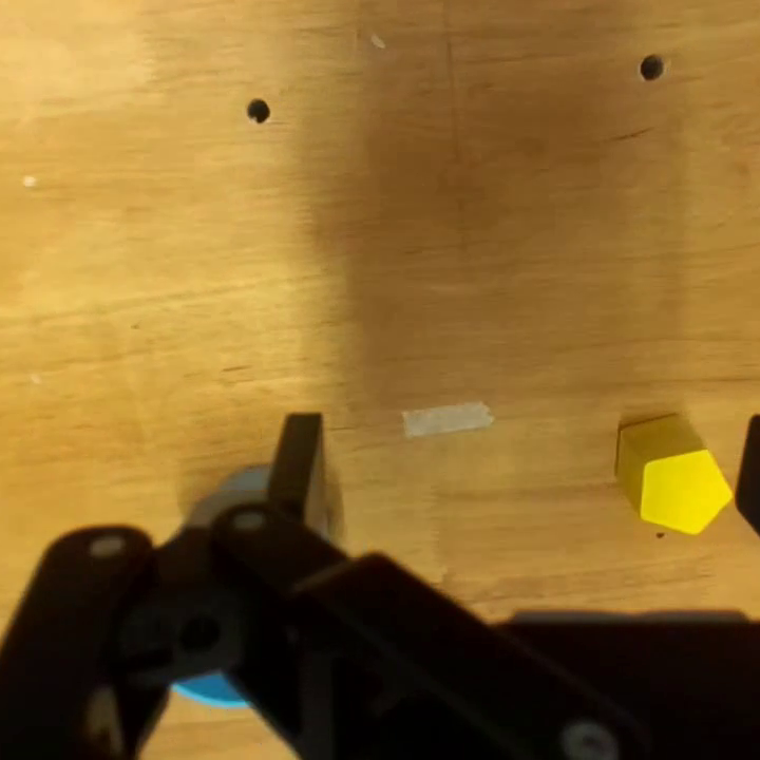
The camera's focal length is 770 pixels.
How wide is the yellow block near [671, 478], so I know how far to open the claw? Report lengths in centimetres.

3.9

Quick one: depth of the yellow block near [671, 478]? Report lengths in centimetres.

33.1

